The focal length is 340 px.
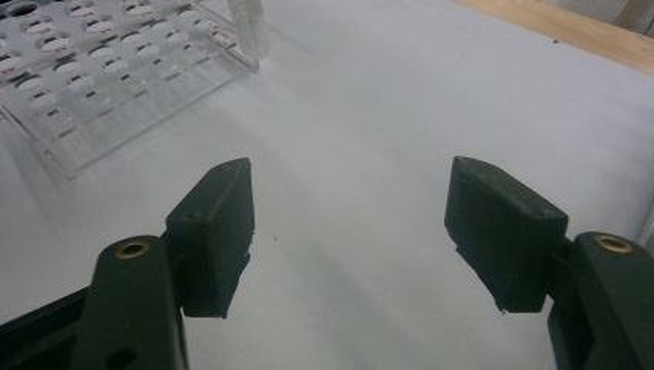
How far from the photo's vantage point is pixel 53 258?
179 mm

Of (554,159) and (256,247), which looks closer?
(256,247)

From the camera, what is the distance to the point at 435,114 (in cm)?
23.4

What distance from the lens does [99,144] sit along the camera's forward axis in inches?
8.82

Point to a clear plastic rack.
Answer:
(93, 76)

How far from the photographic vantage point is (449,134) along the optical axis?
0.223 meters

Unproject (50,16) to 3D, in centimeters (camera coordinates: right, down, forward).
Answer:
(-16.0, -9.8, 19.3)

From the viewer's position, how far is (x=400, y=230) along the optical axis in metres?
0.183

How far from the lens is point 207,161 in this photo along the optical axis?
0.710 ft

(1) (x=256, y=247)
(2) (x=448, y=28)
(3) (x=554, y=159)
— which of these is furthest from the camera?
(2) (x=448, y=28)

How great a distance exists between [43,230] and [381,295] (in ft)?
0.629

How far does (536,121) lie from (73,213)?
0.985 feet

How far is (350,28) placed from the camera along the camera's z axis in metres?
0.302

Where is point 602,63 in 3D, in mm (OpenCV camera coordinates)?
(216, -95, 261)

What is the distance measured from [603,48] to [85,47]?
16.15 inches

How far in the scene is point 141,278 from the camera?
0.061 metres

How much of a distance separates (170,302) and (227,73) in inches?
9.35

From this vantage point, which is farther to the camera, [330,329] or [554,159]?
[554,159]
